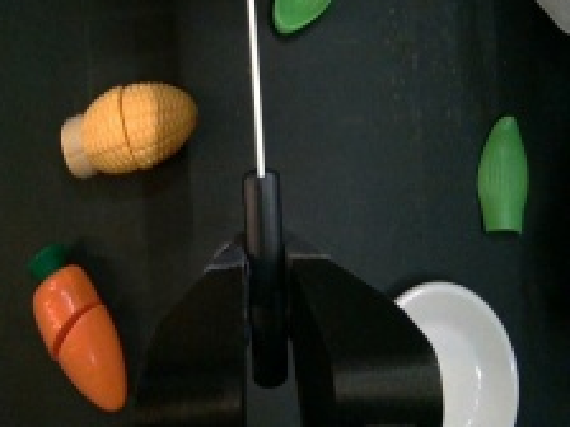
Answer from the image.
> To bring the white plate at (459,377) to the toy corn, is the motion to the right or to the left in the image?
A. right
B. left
B. left
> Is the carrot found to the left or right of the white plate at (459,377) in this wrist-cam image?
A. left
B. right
A. left
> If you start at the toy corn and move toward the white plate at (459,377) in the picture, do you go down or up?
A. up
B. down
B. down
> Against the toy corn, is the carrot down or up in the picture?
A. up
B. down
B. down
